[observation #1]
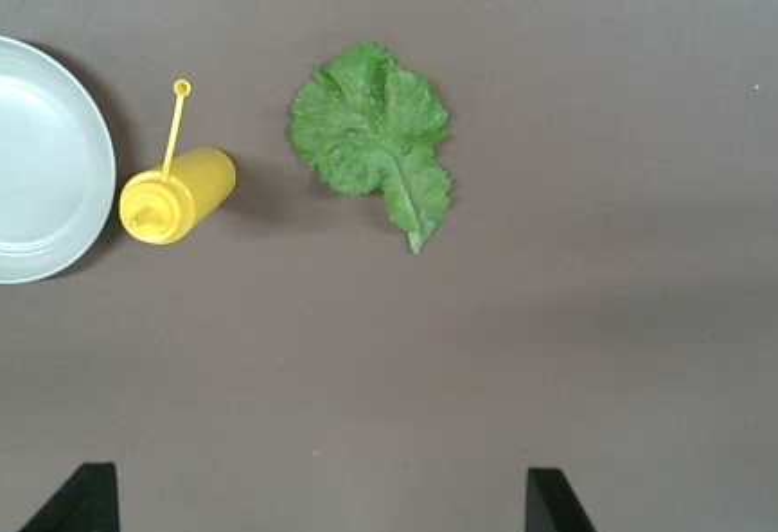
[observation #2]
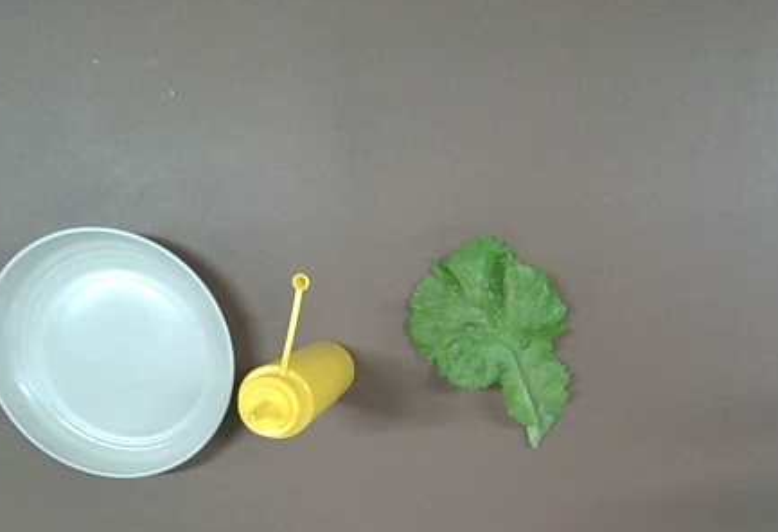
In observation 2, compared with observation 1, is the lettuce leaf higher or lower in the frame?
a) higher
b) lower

b

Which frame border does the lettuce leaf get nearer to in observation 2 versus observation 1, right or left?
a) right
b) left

a

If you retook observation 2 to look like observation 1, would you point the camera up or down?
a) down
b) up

a

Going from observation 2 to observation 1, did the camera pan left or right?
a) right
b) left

a

